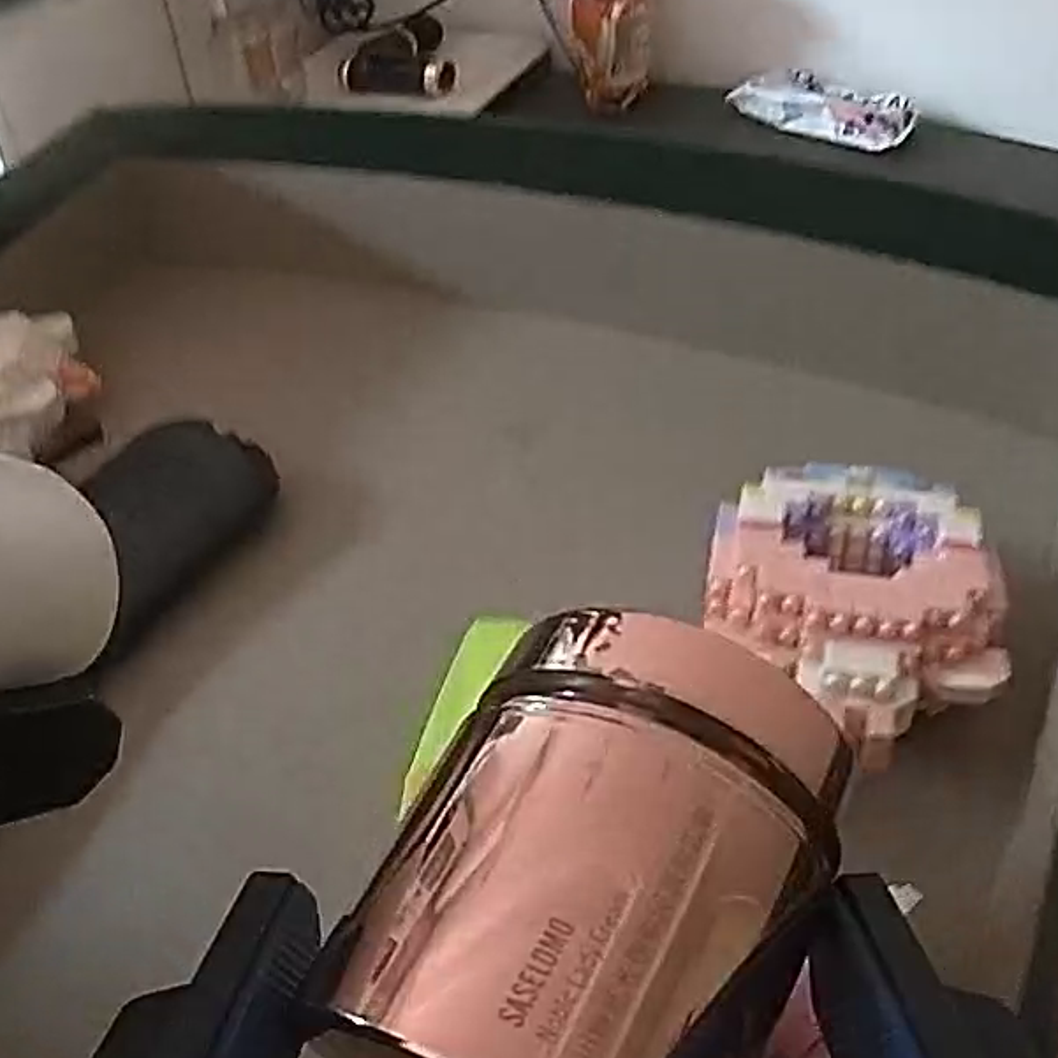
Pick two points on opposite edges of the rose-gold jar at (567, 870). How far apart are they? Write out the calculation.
Real span ≈ 4.0 cm
Opposite edges: (419, 803), (794, 973)
Apparent span = √((794 - 419)² + (973 - 803)²) = 412 px
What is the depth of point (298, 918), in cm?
10.7
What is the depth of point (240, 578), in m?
0.220
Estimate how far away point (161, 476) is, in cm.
22.6
